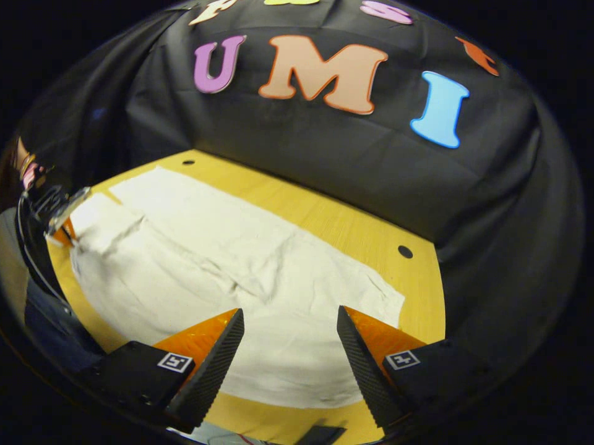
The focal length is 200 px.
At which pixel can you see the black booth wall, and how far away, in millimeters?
(327, 161), 579 millimeters

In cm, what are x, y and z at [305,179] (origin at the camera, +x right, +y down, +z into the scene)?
(3.0, -16.2, 64.2)

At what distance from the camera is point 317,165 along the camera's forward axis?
23.54 inches

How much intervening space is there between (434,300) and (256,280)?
415 millimetres

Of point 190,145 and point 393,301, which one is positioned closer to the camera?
point 393,301

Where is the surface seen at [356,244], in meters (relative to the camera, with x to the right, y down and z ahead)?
(0.150, 0.062, 0.484)

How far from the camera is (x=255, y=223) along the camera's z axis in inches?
18.21

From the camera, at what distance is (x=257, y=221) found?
0.47 meters

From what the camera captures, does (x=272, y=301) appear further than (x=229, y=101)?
No

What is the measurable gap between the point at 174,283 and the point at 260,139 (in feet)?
1.80

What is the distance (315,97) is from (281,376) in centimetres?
70.9

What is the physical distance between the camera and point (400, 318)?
310mm

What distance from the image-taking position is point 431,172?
47.0 centimetres

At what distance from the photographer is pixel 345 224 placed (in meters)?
0.55

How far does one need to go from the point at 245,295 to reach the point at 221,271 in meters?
0.07

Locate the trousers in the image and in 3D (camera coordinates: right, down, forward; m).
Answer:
(215, 272), at (-0.144, 0.100, 0.320)

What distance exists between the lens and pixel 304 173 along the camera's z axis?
63.0cm

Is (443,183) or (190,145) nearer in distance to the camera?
(443,183)

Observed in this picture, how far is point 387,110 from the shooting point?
0.44 metres
